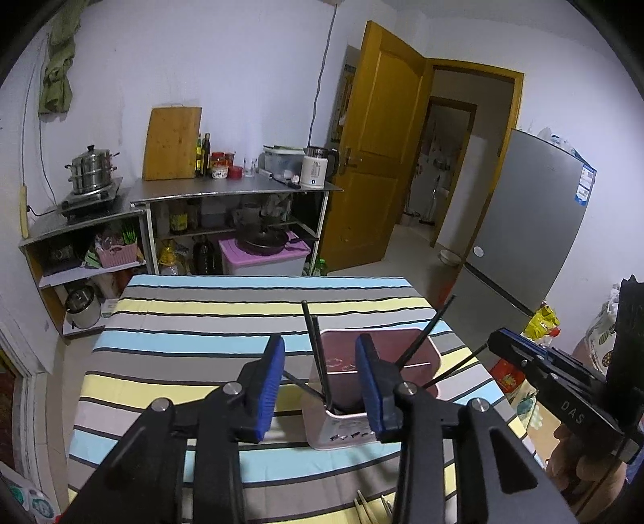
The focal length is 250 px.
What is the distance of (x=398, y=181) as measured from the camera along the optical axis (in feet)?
6.16

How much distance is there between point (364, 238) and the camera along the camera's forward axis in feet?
6.65

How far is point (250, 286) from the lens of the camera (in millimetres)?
552

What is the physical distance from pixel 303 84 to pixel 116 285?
175.8 centimetres

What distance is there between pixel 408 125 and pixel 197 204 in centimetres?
164.0

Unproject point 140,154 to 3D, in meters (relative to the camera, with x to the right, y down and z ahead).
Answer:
(-1.037, -0.713, 1.030)

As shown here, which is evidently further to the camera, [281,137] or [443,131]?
[443,131]

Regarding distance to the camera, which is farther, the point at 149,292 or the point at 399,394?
the point at 149,292

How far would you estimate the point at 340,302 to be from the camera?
0.56 meters

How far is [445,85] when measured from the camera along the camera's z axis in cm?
216.4

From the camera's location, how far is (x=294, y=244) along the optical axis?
1.60 m

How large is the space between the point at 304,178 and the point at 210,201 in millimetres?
586

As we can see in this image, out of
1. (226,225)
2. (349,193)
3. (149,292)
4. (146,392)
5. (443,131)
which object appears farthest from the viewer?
(443,131)

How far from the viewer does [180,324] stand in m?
0.40

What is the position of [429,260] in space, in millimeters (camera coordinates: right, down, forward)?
(1268, -185, 2628)

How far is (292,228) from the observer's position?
1.75m

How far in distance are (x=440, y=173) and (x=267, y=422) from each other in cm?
437.0

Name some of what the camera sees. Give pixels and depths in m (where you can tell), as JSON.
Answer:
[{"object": "pink holder", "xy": [342, 437], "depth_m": 0.262}, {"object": "black chopsticks", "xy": [319, 362]}]
